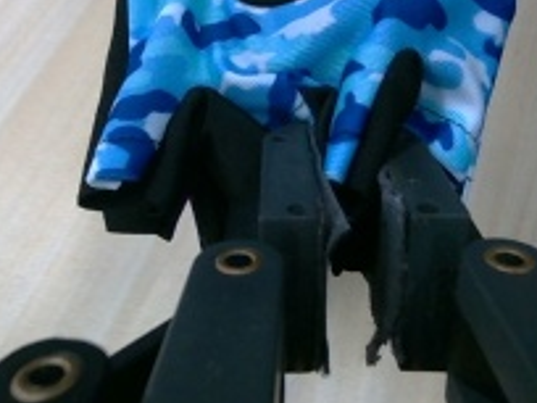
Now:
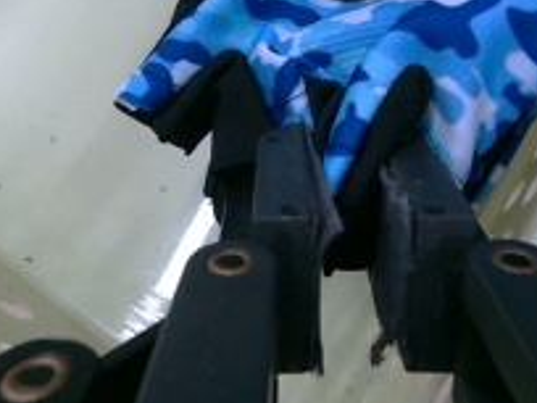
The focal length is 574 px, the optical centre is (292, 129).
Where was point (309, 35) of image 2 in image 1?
moved
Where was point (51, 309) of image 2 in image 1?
out of view
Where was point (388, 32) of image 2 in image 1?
moved
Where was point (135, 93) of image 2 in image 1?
moved
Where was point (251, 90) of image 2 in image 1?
moved
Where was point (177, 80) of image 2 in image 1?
moved
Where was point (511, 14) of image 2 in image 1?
moved
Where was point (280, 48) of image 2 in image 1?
moved
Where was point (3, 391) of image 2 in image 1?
on the gripper
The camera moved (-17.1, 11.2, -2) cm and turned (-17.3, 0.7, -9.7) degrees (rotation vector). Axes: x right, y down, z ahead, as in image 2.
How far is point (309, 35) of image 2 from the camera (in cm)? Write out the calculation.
Match in image 1: it moved, so can't triangulate
Estimated depth ≈ 9.4 cm
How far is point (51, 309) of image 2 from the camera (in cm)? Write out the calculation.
Match in image 1: out of view, so can't triangulate
Estimated depth ≈ 15.6 cm
